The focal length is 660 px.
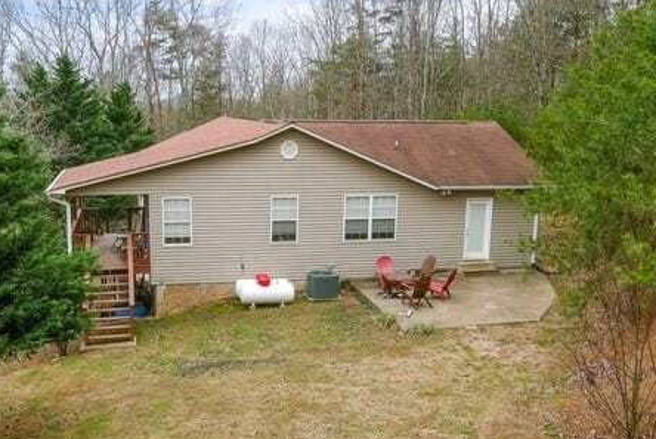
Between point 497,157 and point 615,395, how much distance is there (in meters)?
10.3

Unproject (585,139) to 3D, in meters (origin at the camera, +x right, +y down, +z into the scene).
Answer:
(2.71, -0.83, 7.21)

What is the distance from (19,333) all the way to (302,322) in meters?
6.98

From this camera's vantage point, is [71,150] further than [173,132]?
No

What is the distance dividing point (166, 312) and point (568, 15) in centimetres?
2458

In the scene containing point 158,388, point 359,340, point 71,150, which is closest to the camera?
point 158,388

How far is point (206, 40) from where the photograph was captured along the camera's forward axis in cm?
4346

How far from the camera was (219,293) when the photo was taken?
16.2 meters

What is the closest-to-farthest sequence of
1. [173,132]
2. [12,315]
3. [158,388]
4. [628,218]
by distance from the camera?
[628,218]
[12,315]
[158,388]
[173,132]

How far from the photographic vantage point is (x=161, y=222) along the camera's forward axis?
15723 mm

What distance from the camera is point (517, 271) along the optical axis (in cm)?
1831

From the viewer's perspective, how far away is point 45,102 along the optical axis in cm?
2909

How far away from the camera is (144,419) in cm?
965

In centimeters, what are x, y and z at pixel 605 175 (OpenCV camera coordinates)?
(270, -42, 667)

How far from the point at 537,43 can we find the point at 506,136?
47.0 feet

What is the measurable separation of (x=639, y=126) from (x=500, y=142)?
45.3 feet

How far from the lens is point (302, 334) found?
13761mm

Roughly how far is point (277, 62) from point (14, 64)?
1746cm

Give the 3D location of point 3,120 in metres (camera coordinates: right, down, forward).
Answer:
(-4.77, -1.46, 9.40)

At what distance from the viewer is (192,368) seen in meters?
11.9

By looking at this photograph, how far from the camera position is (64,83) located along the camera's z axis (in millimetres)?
29633

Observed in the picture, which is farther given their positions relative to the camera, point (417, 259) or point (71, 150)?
point (71, 150)

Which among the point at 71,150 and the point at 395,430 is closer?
the point at 395,430
